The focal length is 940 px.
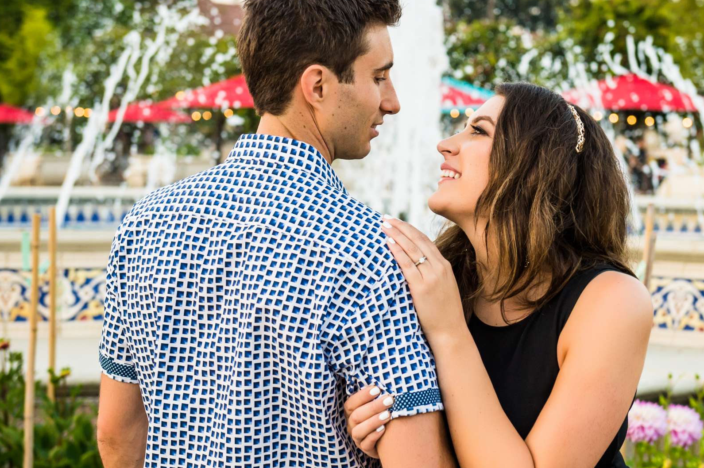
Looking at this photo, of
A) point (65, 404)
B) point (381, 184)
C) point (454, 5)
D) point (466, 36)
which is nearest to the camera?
point (65, 404)

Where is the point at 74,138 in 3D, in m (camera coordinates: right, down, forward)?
(-10.79, -3.75, 37.09)

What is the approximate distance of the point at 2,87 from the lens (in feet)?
131

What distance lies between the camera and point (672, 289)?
6.95 meters

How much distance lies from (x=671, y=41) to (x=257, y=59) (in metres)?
30.3

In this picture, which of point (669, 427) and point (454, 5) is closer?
point (669, 427)

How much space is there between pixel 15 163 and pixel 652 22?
1811 cm

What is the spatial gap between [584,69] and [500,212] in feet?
82.1

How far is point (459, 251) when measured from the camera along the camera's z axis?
2.32 m

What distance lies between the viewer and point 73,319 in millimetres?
7366

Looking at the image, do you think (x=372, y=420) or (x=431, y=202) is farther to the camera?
(x=431, y=202)

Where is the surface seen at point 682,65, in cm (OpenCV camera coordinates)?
(1098, -560, 3038)

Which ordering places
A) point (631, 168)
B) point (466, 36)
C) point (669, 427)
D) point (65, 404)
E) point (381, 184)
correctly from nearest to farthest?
point (669, 427)
point (65, 404)
point (381, 184)
point (631, 168)
point (466, 36)

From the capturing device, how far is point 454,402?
1.72 m

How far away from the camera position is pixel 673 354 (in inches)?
264

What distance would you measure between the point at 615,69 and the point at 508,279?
2484cm

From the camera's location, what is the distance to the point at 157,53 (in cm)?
2922

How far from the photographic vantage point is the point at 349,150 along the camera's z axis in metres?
1.86

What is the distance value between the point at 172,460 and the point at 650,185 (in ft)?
70.8

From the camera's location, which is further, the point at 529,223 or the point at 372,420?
the point at 529,223

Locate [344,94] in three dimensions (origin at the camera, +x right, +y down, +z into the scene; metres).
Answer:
(-0.01, -0.27, 1.79)

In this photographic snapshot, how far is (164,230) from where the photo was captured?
70.2 inches

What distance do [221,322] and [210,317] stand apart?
3 centimetres
